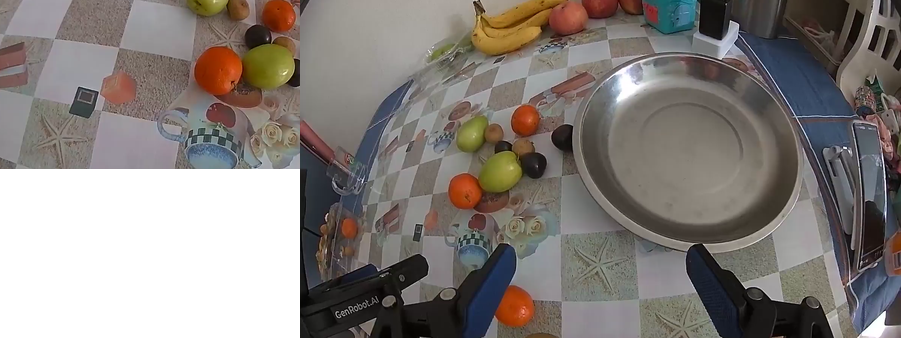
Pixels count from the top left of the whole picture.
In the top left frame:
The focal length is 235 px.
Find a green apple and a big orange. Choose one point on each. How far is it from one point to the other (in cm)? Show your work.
Green apple: at (268, 66), depth: about 17.1 cm
Big orange: at (218, 70), depth: about 16.7 cm
Gap across the image: about 4.7 cm
Depth gap = 17.1 - 16.7 = 0.4 cm
Distance = sqrt(gap across the image^2 + depth gap^2) = sqrt(4.7^2 + 0.4^2) = 4.7 cm
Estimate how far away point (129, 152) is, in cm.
18.4
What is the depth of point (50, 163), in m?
0.182
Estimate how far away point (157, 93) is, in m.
0.198
